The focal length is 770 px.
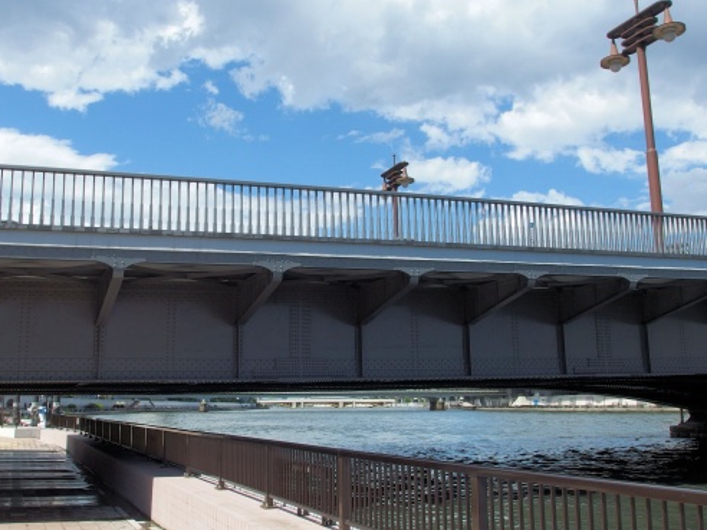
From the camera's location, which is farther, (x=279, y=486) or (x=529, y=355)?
(x=529, y=355)

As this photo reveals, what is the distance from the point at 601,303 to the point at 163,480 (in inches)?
397

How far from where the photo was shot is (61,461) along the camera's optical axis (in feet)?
94.1

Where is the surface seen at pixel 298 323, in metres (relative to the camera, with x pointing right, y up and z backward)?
(-1.14, -1.22, -15.84)

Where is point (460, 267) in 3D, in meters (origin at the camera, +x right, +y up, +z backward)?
(2.07, -0.06, -15.02)

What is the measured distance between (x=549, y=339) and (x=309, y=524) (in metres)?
10.8

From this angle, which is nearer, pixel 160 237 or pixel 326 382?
pixel 160 237

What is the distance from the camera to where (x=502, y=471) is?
19.2ft

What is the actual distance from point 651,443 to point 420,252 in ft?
118

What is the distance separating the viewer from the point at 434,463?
684 cm

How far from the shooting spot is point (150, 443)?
58.1 feet

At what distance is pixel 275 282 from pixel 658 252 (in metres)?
9.08

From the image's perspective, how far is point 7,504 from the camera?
16016 mm

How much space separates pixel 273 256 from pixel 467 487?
8.19 m

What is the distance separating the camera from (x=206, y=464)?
41.8 ft

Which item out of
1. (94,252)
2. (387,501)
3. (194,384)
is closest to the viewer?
(387,501)

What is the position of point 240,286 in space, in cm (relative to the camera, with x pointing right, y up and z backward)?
(-230, -44, -1558)

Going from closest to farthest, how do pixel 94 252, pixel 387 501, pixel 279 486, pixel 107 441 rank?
pixel 387 501
pixel 279 486
pixel 94 252
pixel 107 441

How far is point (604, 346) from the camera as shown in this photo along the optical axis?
18.6 metres

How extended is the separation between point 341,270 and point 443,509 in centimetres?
834

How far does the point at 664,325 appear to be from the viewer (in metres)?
19.3

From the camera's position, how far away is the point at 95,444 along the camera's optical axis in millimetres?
25344
